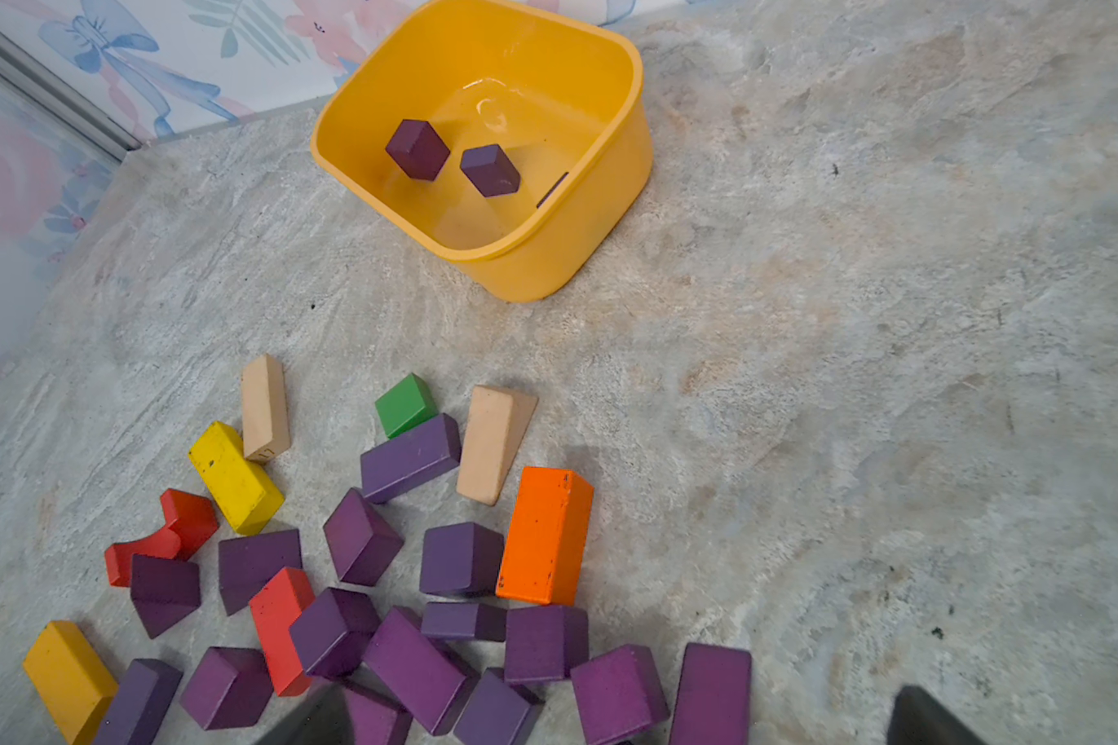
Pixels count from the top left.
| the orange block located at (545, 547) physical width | 4 centimeters |
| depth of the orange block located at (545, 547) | 28 centimeters |
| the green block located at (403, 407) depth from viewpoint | 36 centimeters |
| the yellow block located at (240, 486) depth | 38 centimeters |
